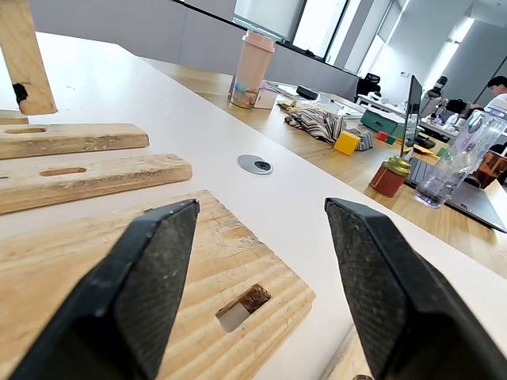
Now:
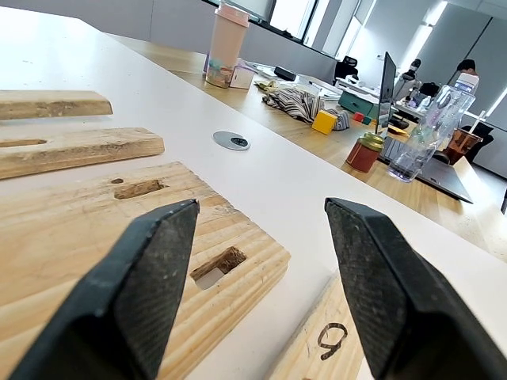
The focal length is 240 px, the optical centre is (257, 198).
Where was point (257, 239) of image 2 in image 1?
[281, 276]
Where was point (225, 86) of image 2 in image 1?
[249, 107]
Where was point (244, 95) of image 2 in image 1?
[267, 115]
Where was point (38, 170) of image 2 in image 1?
[77, 197]
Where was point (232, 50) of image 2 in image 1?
[257, 74]
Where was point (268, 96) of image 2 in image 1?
[290, 116]
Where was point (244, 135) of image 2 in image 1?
[267, 158]
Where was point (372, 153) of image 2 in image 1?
[398, 178]
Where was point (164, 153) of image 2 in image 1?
[192, 179]
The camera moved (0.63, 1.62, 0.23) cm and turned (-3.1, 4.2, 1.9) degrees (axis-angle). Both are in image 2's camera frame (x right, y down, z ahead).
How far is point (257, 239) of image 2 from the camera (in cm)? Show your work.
Same point in image 1: (281, 276)
Lens distortion: small
With the camera's turn undone = (281, 276) rotated by (3.1, -4.2, -1.9) degrees = (265, 261)
Disparity in y = 261 − 239 = 22 px
Pixels from centre = 261 − 198 = 63 px
Depth = (focal length × move down − pixels from centre × move ahead) / disparity = (240 × 1.62 − 63 × 0.23) / 22 = (388.8 − 14.49) / 22 = 374.31 / 22 = 17.0 cm
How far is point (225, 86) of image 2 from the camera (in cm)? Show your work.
Same point in image 1: (249, 107)
Lens distortion: small
With the camera's turn undone = (249, 107) rotated by (3.1, -4.2, -1.9) degrees = (228, 92)
Disparity in y = 92 − 86 = 6 px, too small to triangulate
Depth by eye ≈ 67.6 cm
